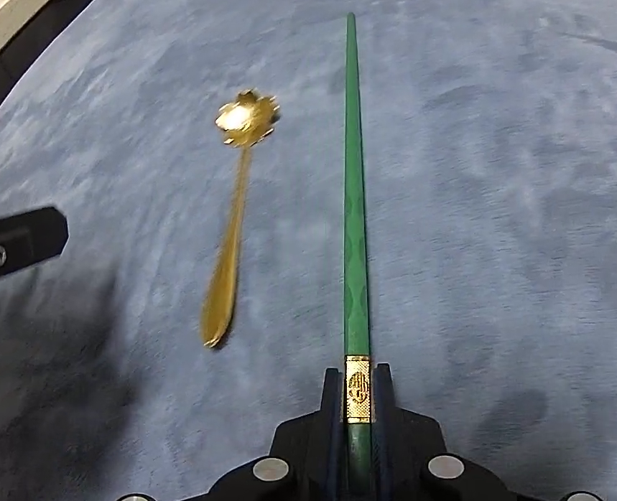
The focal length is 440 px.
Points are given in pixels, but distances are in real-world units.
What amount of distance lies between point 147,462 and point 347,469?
74mm

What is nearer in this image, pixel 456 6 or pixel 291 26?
pixel 456 6

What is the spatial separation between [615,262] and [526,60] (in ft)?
0.375

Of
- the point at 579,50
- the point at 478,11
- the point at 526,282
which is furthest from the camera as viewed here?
the point at 478,11

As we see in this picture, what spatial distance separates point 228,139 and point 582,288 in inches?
6.34

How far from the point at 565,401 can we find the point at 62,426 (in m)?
0.187

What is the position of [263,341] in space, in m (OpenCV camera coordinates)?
(-0.016, 0.031, 0.149)

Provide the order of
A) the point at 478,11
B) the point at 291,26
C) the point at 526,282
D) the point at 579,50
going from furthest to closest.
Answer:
1. the point at 291,26
2. the point at 478,11
3. the point at 579,50
4. the point at 526,282

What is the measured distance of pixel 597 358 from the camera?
0.115 m

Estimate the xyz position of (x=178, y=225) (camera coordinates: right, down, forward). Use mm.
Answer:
(-56, -11, 187)

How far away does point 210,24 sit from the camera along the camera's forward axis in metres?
0.275

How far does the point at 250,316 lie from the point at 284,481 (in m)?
0.088

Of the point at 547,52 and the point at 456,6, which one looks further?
the point at 456,6

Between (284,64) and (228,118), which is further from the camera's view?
(284,64)

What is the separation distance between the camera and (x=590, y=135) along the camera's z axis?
156 millimetres

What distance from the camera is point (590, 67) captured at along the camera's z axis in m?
0.175

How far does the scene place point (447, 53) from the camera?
200mm

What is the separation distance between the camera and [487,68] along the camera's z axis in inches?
7.43

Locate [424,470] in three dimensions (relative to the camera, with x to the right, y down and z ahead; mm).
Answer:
(20, 39, 70)

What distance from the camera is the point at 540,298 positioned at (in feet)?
0.427

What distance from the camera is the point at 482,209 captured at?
15.2cm

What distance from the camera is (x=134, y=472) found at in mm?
137

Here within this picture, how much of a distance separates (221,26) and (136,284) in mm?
186
